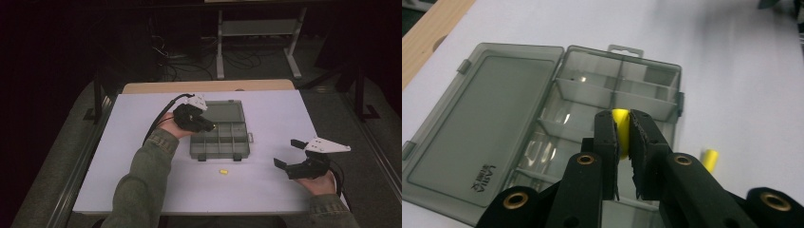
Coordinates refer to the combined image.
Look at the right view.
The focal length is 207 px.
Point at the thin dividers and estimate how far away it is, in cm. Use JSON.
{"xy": [585, 92], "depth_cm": 22.8}
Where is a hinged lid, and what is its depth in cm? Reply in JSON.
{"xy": [481, 125], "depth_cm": 24.3}
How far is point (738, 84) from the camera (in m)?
0.261
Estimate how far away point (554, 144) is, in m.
0.229
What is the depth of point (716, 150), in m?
0.225
